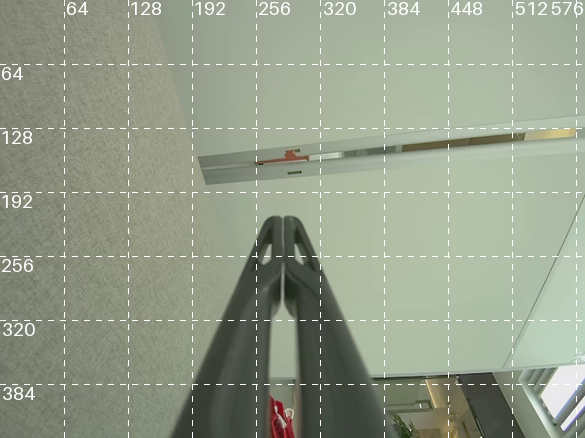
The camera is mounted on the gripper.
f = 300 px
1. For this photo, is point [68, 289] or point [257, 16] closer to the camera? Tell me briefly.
Closer: point [68, 289]
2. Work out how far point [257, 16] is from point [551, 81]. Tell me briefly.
Best guess: 65.0 centimeters.
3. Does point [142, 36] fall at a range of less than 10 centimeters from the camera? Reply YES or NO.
NO.
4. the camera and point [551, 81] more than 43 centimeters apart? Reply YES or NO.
YES.
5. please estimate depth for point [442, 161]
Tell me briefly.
About 75.7 centimeters from the camera.
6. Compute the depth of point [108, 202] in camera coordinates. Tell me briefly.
Depth: 21.4 centimeters.
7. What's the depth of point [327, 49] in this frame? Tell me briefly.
Approximately 61.7 centimeters.
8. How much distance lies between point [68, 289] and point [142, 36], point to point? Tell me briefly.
Best guess: 25.2 centimeters.
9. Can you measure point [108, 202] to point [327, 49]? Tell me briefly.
I'd say 56.8 centimeters.
